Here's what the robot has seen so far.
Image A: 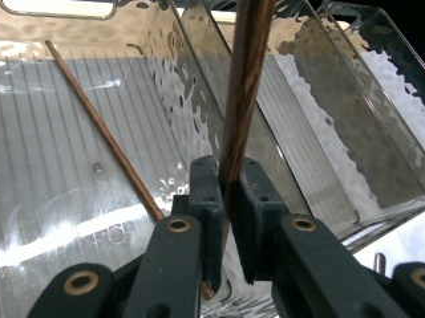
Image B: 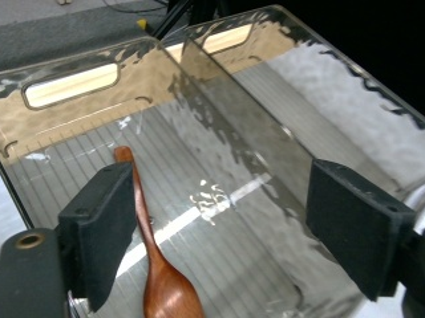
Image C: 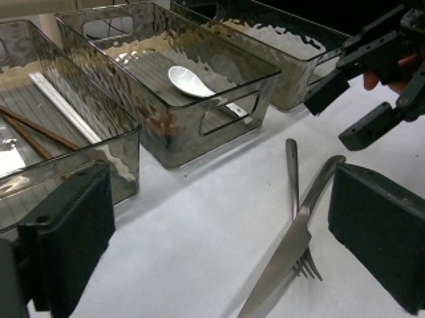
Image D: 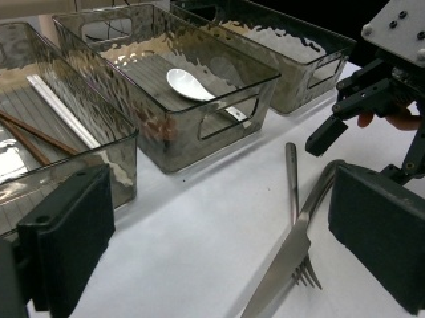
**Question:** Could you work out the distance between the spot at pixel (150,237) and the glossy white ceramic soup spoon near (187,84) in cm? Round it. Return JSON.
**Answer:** {"result_cm": 23}

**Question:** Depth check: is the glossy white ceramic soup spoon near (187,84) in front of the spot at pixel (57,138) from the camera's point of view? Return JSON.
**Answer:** {"result": false}

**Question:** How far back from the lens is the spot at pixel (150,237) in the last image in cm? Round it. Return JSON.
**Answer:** {"result_cm": 24}

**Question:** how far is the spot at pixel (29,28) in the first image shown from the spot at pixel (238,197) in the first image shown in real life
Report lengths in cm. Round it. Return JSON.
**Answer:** {"result_cm": 24}

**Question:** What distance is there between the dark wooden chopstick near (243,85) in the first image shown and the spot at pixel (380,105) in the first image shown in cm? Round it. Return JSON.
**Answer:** {"result_cm": 32}

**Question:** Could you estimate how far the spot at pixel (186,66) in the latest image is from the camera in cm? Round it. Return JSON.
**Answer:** {"result_cm": 44}

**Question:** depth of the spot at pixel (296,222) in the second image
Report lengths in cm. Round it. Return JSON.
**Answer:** {"result_cm": 21}

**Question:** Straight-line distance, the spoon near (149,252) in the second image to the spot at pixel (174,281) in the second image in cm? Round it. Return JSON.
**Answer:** {"result_cm": 3}

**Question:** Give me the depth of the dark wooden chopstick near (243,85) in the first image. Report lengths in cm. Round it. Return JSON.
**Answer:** {"result_cm": 7}

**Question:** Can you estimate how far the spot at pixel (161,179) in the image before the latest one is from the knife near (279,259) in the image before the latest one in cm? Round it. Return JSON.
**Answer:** {"result_cm": 13}

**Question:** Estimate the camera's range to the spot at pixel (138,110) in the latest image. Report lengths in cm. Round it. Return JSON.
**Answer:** {"result_cm": 27}

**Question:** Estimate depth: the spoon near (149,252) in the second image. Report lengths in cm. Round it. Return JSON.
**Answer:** {"result_cm": 22}

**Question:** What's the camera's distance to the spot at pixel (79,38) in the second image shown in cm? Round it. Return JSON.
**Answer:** {"result_cm": 125}

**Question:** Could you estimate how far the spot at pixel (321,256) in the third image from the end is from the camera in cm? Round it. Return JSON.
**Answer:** {"result_cm": 21}

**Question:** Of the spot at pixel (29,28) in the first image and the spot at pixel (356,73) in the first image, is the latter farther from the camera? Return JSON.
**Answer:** {"result": true}

